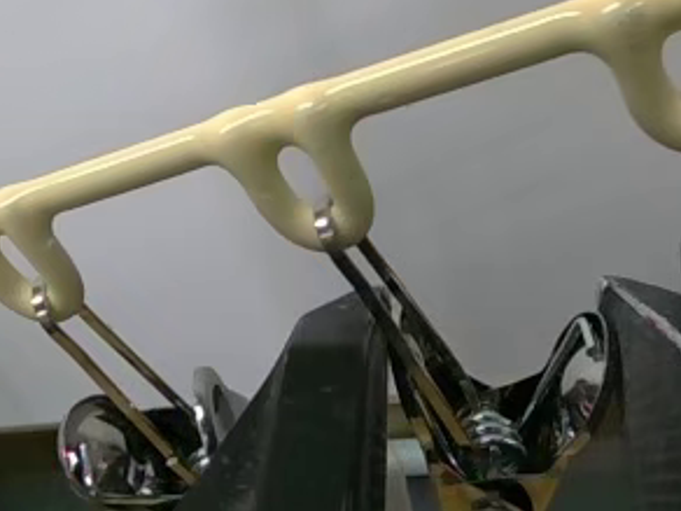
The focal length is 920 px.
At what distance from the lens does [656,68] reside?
0.328 feet

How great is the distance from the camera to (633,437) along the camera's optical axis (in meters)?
0.10

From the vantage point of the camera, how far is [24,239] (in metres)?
0.13

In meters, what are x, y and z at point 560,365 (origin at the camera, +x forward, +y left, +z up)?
(0.118, -0.029, -0.014)

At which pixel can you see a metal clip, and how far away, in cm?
[476, 437], 11.9 cm

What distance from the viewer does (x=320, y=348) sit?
8.6 cm

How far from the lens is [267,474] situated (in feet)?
0.23

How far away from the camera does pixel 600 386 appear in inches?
4.37

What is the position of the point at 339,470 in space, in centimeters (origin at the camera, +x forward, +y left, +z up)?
(7.1, 0.0, -1.6)

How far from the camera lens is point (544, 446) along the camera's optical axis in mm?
119

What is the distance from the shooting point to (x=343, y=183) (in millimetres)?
113
